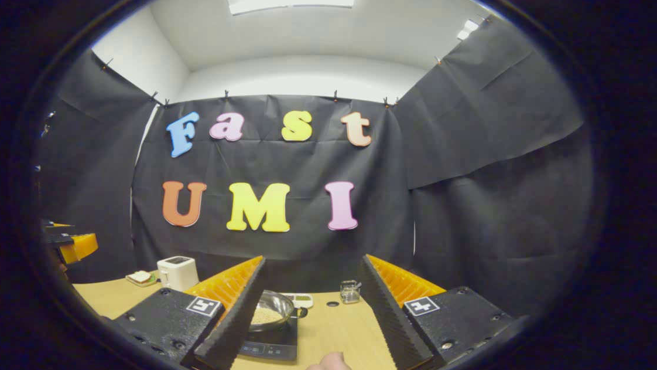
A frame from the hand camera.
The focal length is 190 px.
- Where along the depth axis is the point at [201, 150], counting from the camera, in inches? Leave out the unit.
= 41.1
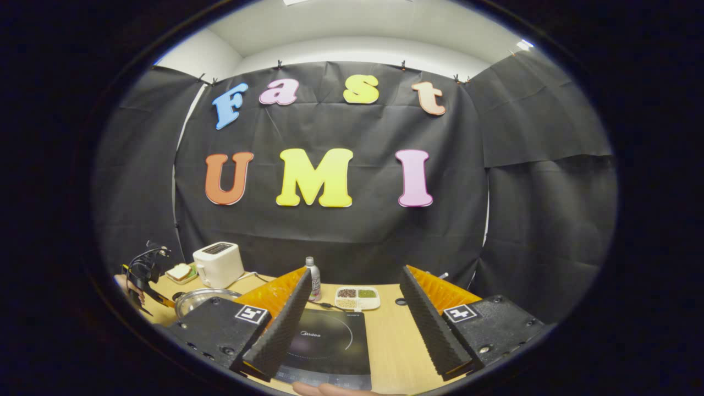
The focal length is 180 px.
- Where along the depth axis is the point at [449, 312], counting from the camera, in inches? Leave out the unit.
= 2.5
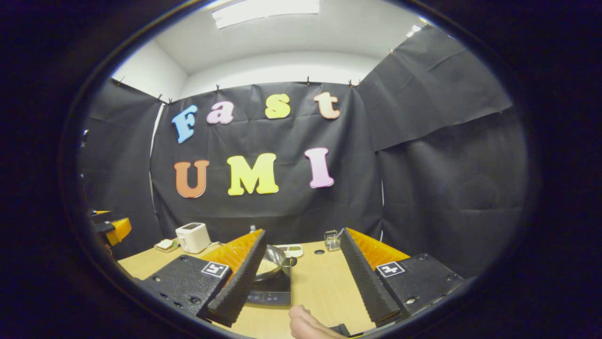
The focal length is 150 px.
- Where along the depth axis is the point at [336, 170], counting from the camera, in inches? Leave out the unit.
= 40.5
